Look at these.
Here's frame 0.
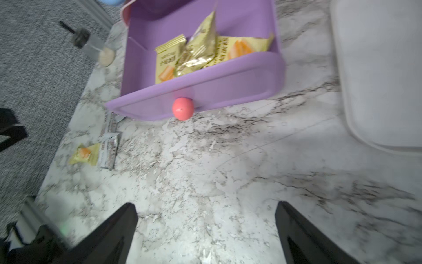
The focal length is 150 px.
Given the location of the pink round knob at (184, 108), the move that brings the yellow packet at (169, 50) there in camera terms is 3.0 cm right, 8.6 cm down and 6.3 cm back.
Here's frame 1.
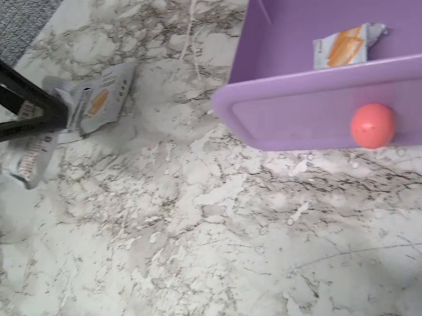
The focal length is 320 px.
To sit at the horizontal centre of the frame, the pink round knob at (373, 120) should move left.
